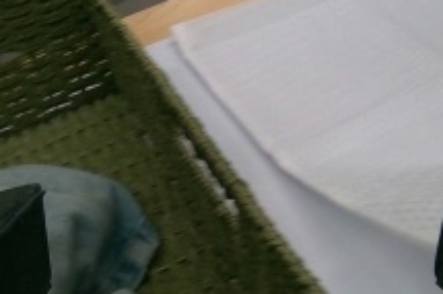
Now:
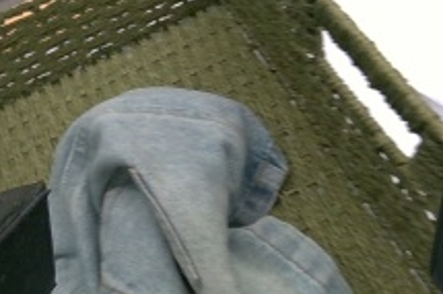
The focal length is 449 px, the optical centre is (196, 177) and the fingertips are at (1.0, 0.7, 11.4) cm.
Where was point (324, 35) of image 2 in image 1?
[169, 115]
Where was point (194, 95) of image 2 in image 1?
[66, 172]
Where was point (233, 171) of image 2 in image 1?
[88, 244]
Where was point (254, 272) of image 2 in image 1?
out of view
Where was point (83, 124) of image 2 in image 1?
out of view
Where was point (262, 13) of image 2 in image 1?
[138, 99]
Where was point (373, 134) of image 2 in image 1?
[216, 205]
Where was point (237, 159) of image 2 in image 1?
[93, 231]
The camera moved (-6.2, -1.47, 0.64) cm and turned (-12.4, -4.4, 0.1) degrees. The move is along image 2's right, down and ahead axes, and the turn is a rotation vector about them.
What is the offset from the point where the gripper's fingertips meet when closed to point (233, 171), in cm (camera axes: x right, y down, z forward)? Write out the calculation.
Same point in image 1: (88, 244)
Lens distortion: small
Without the rotation = (88, 244) rotated by (12.4, 4.4, -0.1) degrees = (125, 146)
Disparity in x = 125 - 233 = -108 px
Pixels from centre = 125 - 196 = -71 px
Depth = (focal length * move right - pixels from centre * move ahead) / disparity = (449 * (-6.2) - (-71) * 0.64) / (-108) = (-2783.8 - (-45.44)) / (-108) = -2738.36 / (-108) = 25.4 cm
Right of the camera = (x - centre x) * depth / focal length = (233 - 196) * 25.4 / 449 = 2.1 cm
Down from the camera = (y - centre y) * depth / focal length = (171 - 177) * 25.4 / 449 = -0.3 cm
From the fingertips = (right, down, depth) - fingertips = (2.1, -0.3, 25.4) - (1.0, 0.7, 11.4) = (1.1, -1.0, 14.0) cm
Between the fingers? no
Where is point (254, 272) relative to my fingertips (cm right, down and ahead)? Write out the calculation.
Same point in image 1: out of view, so can't triangulate
Depth by eye ~ 23.7 cm
Right of the camera = (x - centre x) * depth / focal length = (254 - 196) * 23.7 / 449 = 3.1 cm
Down from the camera = (y - centre y) * depth / focal length = (272 - 177) * 23.7 / 449 = 5.0 cm
From the fingertips = (right, down, depth) - fingertips = (3.1, 5.0, 23.7) - (1.0, 0.7, 11.4) = (2.1, 4.3, 12.3) cm
Between the fingers? no
